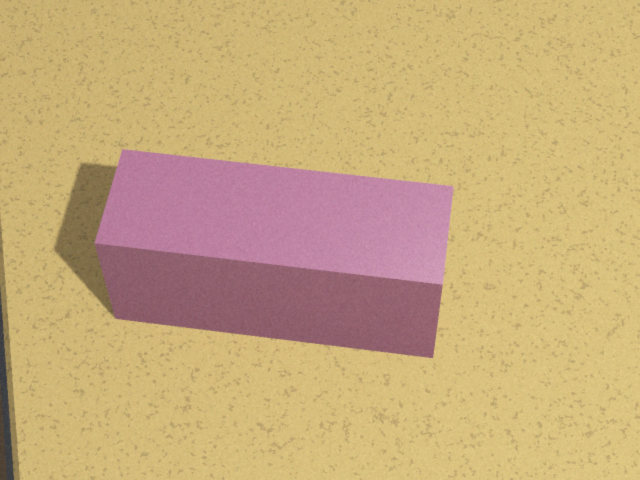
lens-to-block seen at (x=276, y=252) distance: 0.36 meters
d(point (x=152, y=238), the block seen at (x=276, y=252)): 0.03 meters
distance between point (x=108, y=204) and point (x=590, y=175): 0.16 meters
line length point (x=362, y=292) to point (x=400, y=326): 0.02 meters
